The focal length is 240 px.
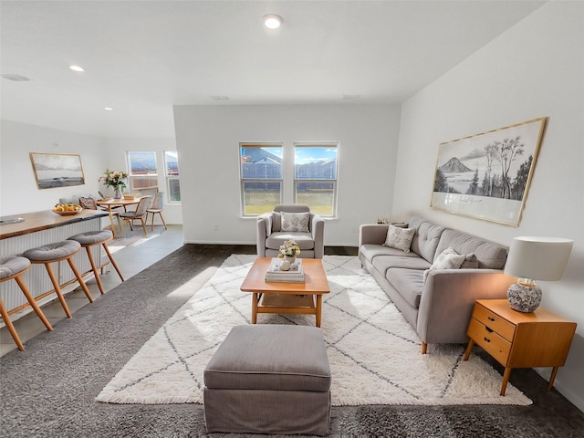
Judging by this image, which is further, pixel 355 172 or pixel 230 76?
pixel 355 172

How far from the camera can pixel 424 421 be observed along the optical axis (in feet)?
4.83

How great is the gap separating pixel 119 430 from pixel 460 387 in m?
2.16

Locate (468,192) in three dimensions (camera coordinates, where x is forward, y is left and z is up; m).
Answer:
(2.66, -1.92, 0.28)

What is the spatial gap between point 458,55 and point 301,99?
2.24 meters

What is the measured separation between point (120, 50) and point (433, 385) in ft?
13.3

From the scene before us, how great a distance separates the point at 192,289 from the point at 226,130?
9.99 ft

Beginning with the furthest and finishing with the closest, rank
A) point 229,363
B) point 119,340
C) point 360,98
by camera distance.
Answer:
point 360,98
point 119,340
point 229,363

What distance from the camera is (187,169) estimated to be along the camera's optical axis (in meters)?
4.80

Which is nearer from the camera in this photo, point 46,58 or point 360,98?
point 46,58

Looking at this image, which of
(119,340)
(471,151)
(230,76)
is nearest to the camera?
(119,340)

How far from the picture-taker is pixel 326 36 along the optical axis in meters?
2.23

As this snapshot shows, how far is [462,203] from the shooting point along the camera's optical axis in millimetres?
2762

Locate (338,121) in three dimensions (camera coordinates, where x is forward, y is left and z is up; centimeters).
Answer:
(455, -87, 181)

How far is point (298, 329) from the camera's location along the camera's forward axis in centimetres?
168

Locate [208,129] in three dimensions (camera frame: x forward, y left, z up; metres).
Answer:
(4.66, 1.59, 1.72)

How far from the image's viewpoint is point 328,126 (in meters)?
4.57

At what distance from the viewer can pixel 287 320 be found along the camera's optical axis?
2422 millimetres

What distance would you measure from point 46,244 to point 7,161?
11.6ft

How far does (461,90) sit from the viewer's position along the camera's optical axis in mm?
2787

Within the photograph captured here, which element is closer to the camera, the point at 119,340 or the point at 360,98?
the point at 119,340

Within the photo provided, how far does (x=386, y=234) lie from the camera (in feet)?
11.8

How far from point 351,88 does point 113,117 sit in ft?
16.7
